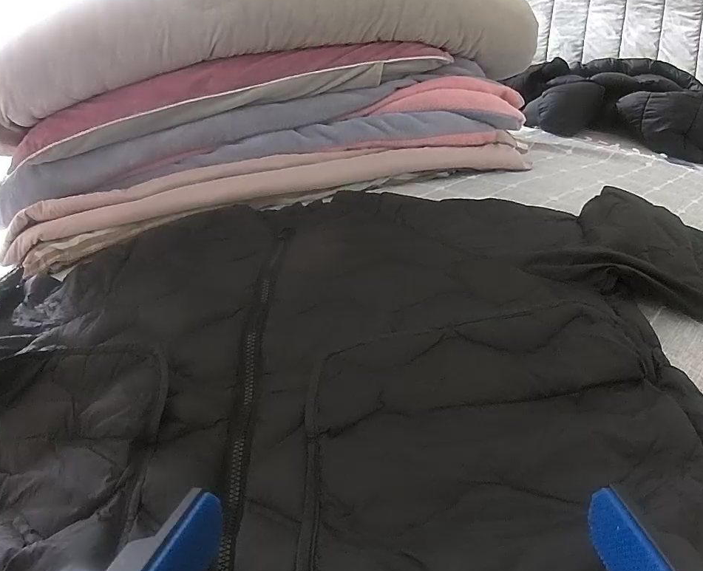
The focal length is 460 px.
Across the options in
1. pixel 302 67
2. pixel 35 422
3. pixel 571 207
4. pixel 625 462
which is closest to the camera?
pixel 625 462

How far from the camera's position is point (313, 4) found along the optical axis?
1.791 feet

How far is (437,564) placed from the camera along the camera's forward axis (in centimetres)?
15.3

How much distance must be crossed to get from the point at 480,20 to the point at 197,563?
750 mm

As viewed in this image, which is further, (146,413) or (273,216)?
(273,216)

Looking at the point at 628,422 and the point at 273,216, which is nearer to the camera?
the point at 628,422

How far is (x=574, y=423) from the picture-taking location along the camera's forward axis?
0.214m

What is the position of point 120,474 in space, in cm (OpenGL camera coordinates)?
(-13.9, -10.2, -22.4)

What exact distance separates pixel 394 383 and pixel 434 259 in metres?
0.171

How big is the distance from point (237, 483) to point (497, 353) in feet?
0.576

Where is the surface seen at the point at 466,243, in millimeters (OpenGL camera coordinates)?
(112, 43, -436)

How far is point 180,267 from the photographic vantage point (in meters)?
0.457

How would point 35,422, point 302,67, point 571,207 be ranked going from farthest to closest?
point 302,67 > point 571,207 > point 35,422

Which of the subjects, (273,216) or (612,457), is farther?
(273,216)

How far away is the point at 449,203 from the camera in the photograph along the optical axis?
0.540 m

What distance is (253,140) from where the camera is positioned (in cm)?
64.4

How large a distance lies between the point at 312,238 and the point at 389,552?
0.369m

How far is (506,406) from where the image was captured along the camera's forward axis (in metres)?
0.235

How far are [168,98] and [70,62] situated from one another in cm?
16.5

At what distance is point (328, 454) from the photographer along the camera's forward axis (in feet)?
0.750

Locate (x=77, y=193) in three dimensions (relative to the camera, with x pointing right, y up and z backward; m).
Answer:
(-0.427, 0.161, -0.609)

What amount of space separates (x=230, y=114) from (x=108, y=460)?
52.6 centimetres

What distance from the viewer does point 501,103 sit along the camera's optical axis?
65.1cm
